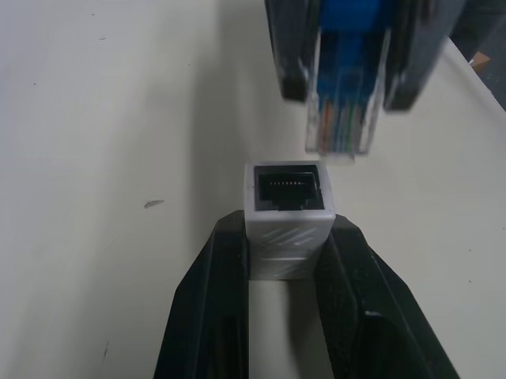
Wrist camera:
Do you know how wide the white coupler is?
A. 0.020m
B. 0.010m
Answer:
A
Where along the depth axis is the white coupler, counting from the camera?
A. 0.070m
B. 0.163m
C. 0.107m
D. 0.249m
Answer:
A
